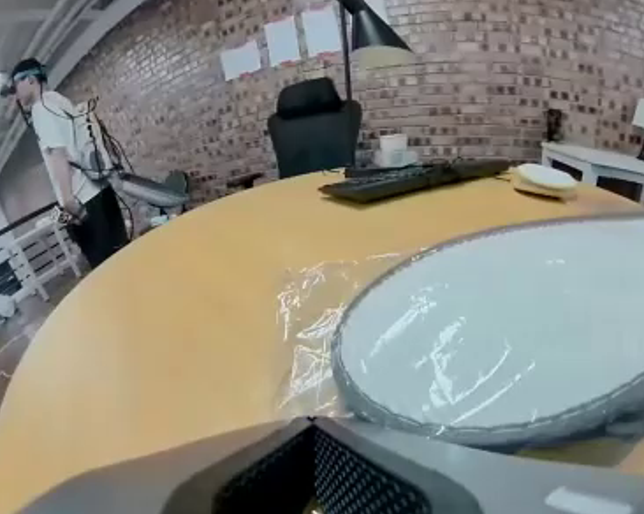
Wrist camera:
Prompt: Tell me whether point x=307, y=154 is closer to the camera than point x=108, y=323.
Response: No.

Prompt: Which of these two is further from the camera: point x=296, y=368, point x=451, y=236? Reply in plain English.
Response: Ranking point x=296, y=368 and point x=451, y=236 by depth, the farther comes out as point x=451, y=236.

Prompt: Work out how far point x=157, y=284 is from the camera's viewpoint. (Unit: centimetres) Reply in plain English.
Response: The image puts point x=157, y=284 at a depth of 27.8 cm.

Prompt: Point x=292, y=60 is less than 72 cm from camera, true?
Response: No.

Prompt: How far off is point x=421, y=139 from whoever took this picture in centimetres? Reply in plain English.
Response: From where the picture was taken, point x=421, y=139 is about 157.0 cm away.

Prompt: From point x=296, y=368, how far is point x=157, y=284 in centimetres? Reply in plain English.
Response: Measured in 3D, the distance from point x=296, y=368 to point x=157, y=284 is 22.6 cm.

